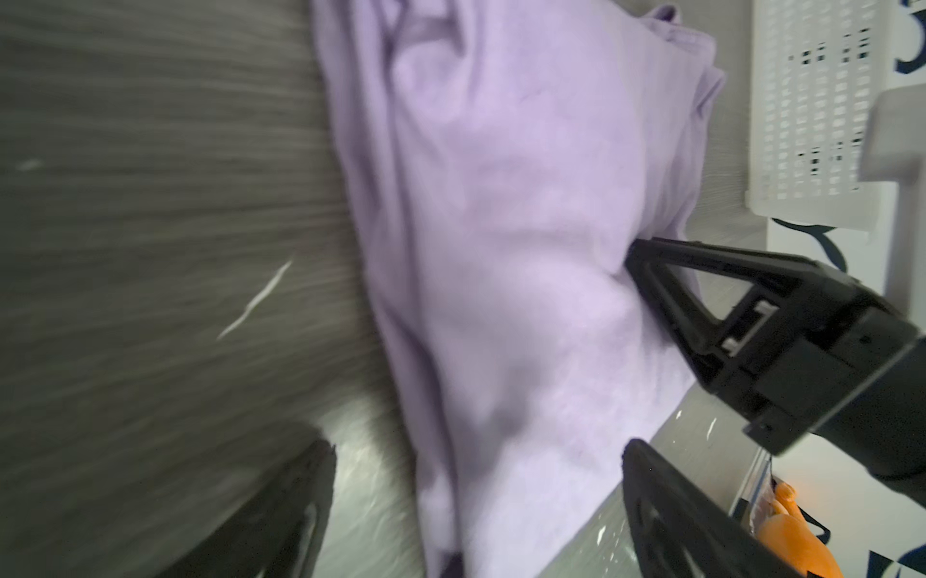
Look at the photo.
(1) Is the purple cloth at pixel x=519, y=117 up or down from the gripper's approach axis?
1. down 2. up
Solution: 2
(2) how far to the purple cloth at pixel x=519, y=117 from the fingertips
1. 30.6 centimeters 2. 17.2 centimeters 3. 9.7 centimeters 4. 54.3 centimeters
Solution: 3
